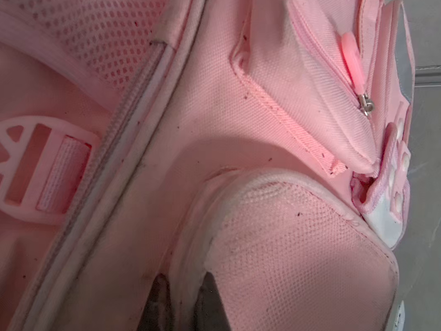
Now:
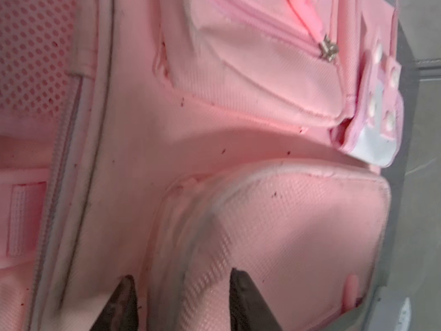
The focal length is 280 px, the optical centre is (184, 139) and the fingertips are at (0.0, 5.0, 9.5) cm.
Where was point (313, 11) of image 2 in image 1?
[359, 65]
